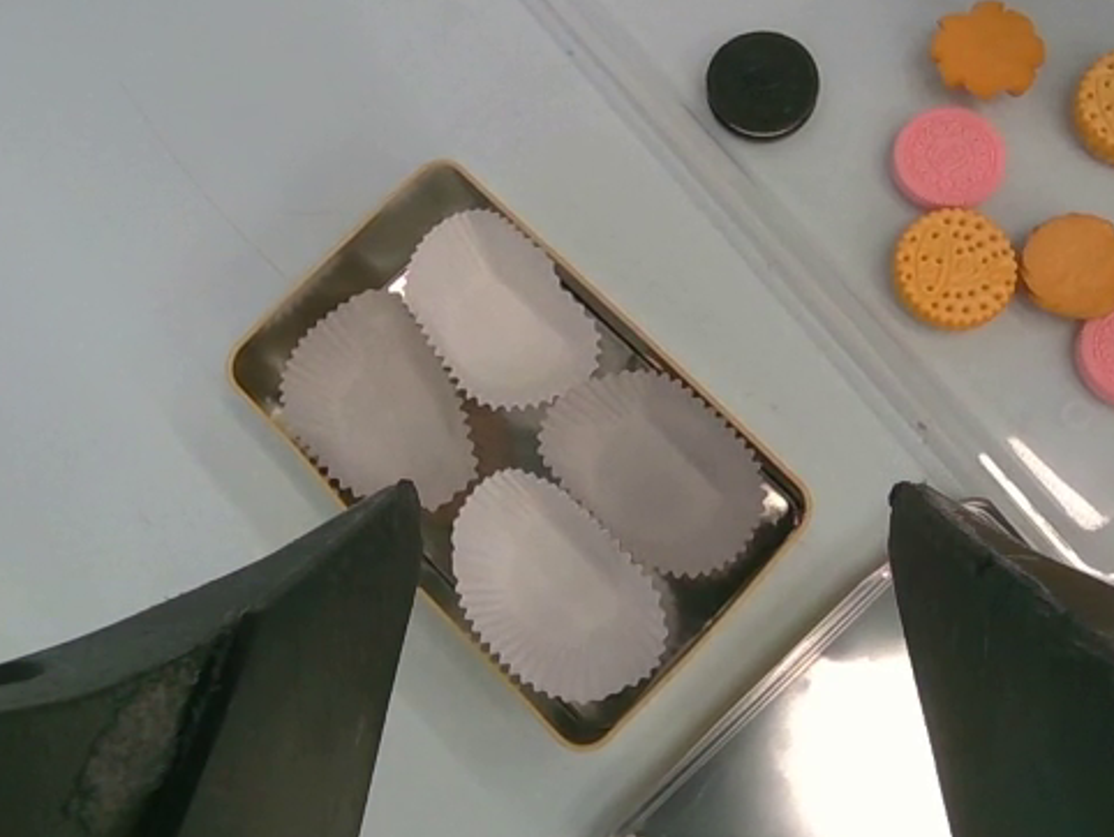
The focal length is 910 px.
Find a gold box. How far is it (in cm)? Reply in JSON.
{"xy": [241, 368], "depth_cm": 32.4}
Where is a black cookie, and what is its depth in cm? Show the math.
Position in the image: (763, 84)
Opposite edges: (706, 86), (819, 86)
Apparent size = 819 - 706 = 113 px
Actual size: about 4.6 cm
Depth = focal length * actual size / apparent size = 910 * 4.6 / 113 = 37.0 cm
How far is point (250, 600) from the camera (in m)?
0.10
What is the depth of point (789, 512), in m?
0.31
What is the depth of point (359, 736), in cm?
12.1
